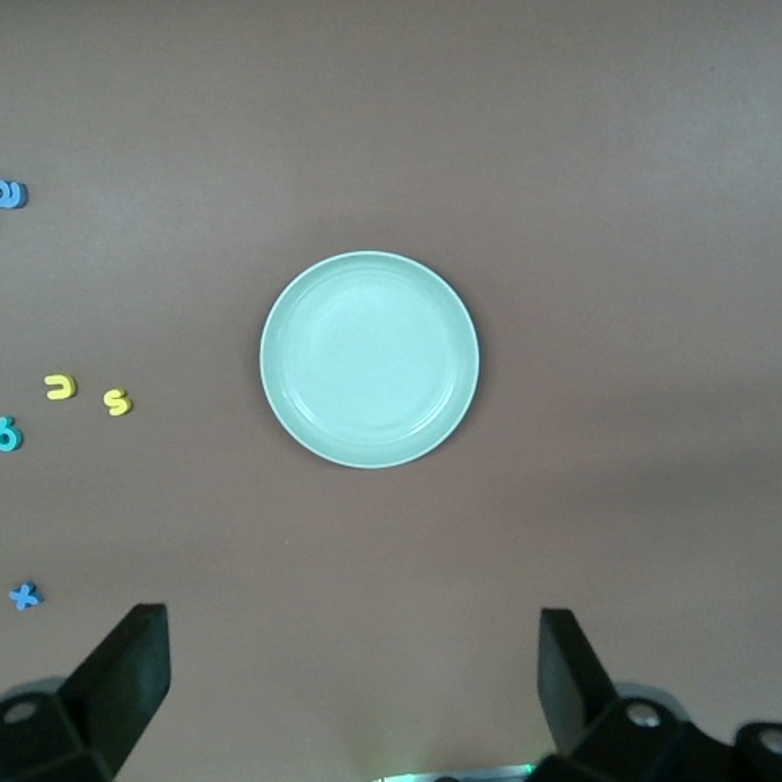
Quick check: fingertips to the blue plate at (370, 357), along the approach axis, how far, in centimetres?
43.8cm.
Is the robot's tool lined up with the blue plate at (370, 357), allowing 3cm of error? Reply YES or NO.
NO
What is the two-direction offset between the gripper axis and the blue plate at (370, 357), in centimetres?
Left 1.4cm, then up 4.3cm.
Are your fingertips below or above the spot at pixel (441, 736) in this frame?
Above.
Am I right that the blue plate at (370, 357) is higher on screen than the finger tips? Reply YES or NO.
YES.
